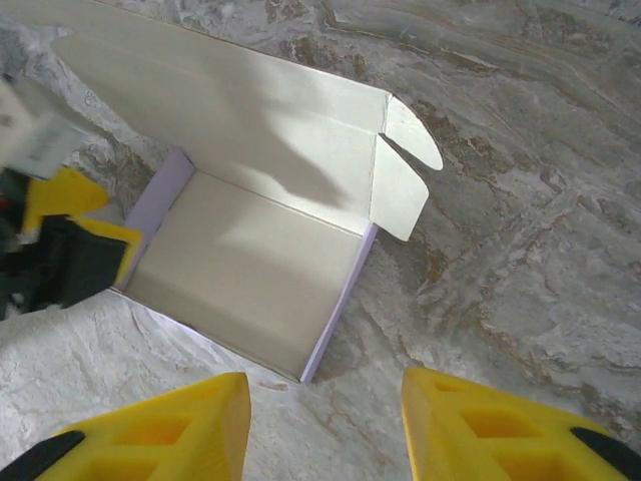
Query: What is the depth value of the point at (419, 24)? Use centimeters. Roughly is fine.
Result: 45 cm
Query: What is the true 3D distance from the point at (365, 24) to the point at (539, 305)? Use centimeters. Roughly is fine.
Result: 36 cm
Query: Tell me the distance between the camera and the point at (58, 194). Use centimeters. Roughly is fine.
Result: 29 cm
